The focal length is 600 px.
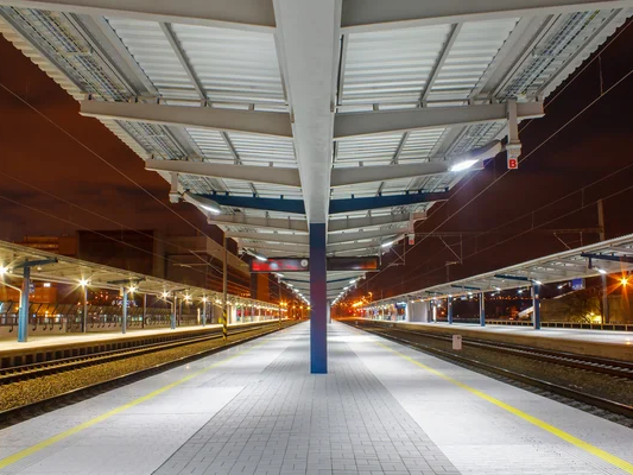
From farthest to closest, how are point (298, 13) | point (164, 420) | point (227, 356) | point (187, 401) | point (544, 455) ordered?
point (227, 356), point (187, 401), point (164, 420), point (544, 455), point (298, 13)

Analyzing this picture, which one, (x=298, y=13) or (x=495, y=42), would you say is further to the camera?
(x=495, y=42)

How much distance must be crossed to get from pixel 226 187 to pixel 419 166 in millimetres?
4961

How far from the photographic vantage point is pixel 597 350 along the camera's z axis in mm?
24982

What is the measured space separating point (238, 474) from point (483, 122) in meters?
6.28

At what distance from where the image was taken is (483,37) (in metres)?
7.09

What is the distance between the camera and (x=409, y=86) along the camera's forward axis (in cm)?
843

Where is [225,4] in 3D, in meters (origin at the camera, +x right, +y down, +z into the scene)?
(-0.79, -2.00, 5.18)

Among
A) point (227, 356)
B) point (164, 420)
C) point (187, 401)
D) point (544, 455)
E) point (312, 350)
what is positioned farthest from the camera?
point (227, 356)

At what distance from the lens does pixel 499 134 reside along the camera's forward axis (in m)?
10.5

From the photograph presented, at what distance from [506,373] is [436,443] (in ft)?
33.4

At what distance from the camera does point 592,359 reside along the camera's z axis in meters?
22.0

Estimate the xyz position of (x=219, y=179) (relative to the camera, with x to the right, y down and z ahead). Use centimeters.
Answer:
(-222, -131, 1376)

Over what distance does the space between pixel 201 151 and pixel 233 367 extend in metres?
7.67

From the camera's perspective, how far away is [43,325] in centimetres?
3646

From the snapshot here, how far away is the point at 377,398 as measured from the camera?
10634mm

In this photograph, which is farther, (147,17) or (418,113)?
(418,113)

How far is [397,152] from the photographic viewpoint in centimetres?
1183

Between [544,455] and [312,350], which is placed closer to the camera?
[544,455]

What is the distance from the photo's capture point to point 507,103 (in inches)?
355

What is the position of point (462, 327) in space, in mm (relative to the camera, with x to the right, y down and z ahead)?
(13947, 8559, 57405)

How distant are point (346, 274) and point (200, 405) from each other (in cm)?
2909

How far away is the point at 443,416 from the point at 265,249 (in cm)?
1978
